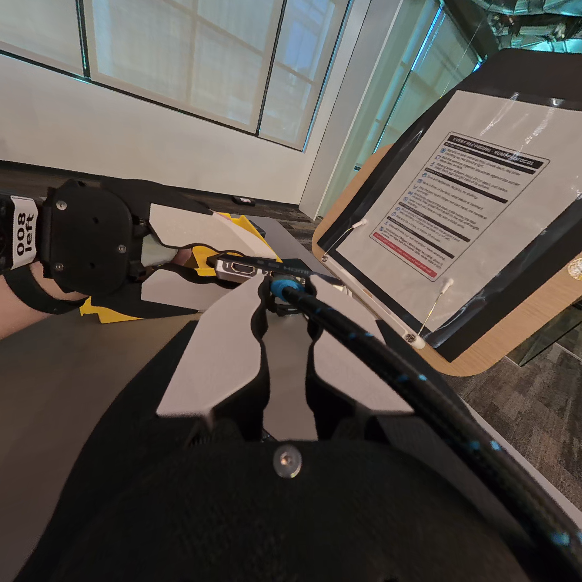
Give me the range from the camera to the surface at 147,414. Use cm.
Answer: Approximately 6.3 cm.
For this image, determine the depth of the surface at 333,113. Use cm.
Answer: That's 311.3 cm.
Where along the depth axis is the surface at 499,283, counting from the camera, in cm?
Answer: About 29.1 cm from the camera.
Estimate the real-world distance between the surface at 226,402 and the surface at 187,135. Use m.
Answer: They're about 3.081 m apart.
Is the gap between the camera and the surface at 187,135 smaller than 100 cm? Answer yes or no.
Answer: no
